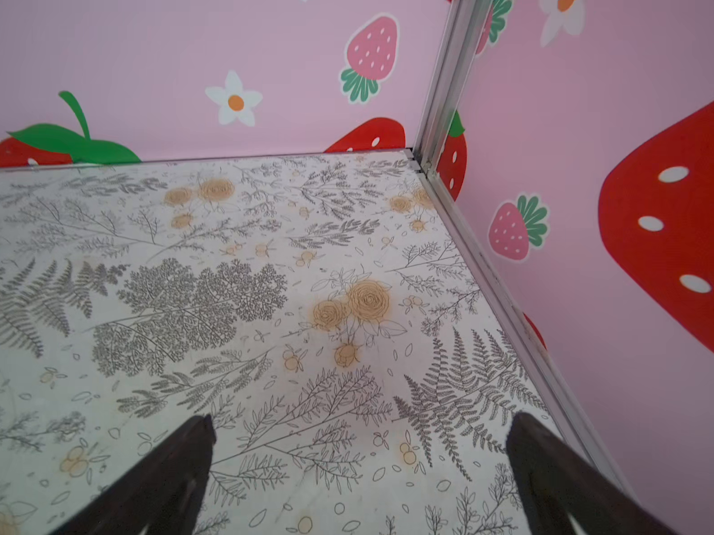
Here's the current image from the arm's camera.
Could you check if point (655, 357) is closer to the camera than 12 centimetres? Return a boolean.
false

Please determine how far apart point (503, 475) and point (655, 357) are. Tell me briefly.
Roughly 13 centimetres.

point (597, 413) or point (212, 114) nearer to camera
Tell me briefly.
The closer one is point (597, 413).

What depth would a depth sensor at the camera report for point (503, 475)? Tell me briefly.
Maybe 22 centimetres.

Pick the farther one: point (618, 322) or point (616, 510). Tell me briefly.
Point (618, 322) sits farther back.

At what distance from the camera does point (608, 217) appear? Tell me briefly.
Roughly 24 centimetres from the viewpoint.

